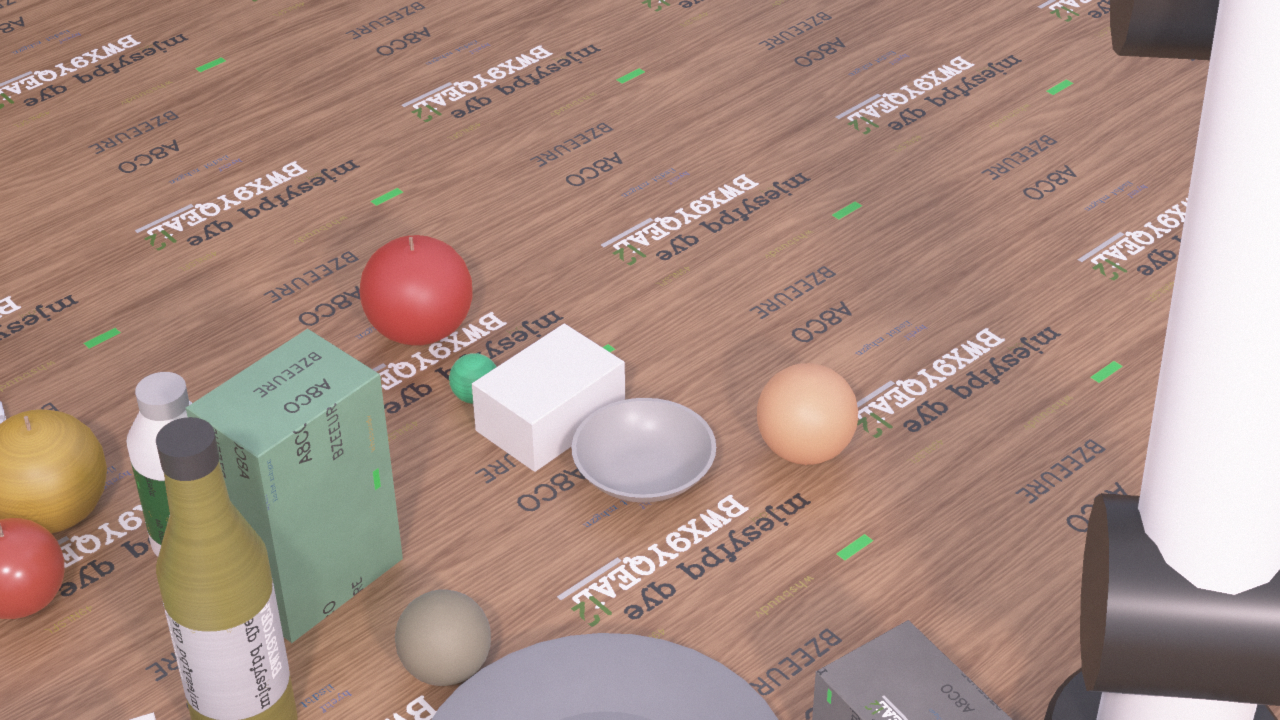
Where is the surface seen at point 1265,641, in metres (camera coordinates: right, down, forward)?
(0.310, 0.140, 1.018)

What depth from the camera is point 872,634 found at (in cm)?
125.3

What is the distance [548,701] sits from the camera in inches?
47.45

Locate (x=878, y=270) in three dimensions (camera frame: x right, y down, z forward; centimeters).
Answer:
(17.6, -6.6, 152.0)

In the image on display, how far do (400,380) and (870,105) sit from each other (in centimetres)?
48.8

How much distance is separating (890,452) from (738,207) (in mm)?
288

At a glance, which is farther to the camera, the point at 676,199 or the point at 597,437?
the point at 676,199

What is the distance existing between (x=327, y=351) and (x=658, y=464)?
25.7 cm

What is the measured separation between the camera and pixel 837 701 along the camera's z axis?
1129 millimetres

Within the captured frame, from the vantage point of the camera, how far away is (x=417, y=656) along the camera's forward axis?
1.193 metres

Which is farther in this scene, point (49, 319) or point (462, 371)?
point (49, 319)

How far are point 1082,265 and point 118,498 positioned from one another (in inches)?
27.99

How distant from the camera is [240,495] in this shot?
1.190 metres

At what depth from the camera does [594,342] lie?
1.461 metres

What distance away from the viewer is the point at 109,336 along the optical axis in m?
1.471

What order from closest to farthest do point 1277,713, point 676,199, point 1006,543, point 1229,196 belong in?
point 1229,196 → point 1277,713 → point 1006,543 → point 676,199

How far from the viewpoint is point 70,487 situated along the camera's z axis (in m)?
1.284
